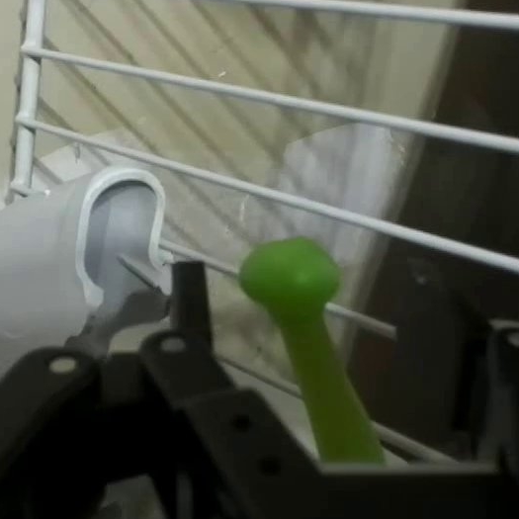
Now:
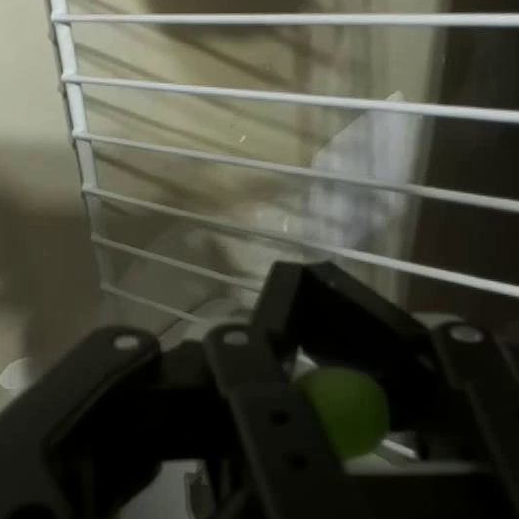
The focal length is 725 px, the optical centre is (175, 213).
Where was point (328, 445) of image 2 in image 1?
on the gripper
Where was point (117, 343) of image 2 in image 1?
on the gripper
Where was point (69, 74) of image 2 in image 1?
out of view
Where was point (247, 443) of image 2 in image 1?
on the gripper
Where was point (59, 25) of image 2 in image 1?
out of view
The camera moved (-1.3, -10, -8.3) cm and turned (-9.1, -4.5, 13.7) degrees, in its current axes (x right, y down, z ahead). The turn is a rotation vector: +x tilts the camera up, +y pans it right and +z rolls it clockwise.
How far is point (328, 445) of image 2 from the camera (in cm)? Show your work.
Same point in image 1: it moves with the camera, so can't triangulate
Depth by eye ~ 9.2 cm
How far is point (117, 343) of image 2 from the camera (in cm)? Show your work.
Same point in image 1: it moves with the camera, so can't triangulate
Depth by eye ~ 12.3 cm
